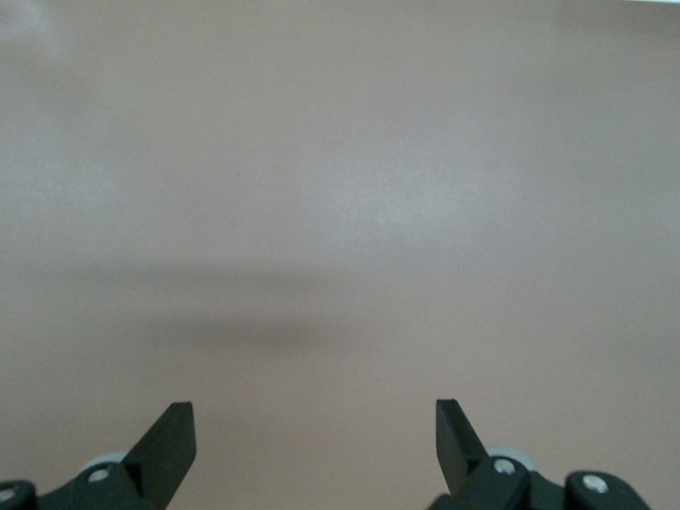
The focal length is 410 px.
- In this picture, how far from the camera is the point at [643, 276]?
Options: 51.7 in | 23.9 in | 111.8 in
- 23.9 in
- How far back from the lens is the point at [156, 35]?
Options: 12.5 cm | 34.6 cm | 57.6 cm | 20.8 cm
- 57.6 cm
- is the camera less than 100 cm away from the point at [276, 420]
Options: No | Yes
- Yes
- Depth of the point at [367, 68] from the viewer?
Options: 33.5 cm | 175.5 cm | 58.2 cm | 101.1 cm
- 58.2 cm
